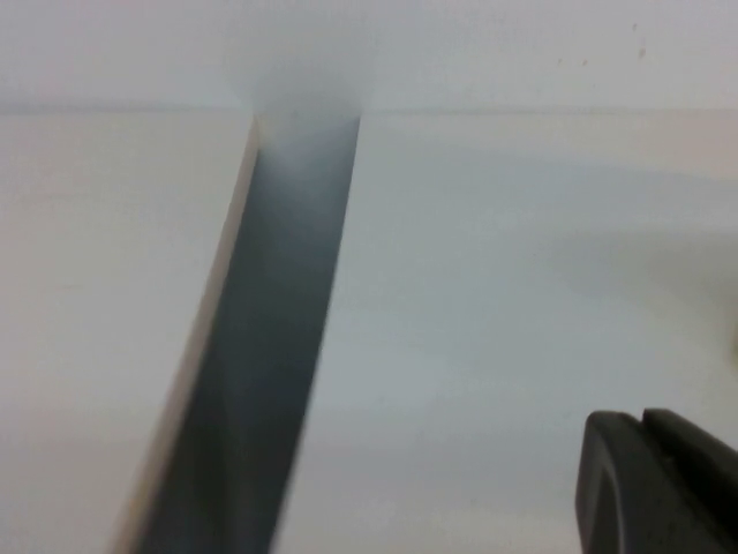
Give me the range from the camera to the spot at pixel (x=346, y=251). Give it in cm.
44.1
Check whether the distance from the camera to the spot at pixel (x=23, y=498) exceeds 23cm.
yes
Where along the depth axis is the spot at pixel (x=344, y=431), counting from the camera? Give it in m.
0.325
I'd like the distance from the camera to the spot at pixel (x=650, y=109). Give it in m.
0.583
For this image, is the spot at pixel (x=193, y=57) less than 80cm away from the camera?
yes
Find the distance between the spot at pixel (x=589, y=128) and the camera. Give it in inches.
22.0
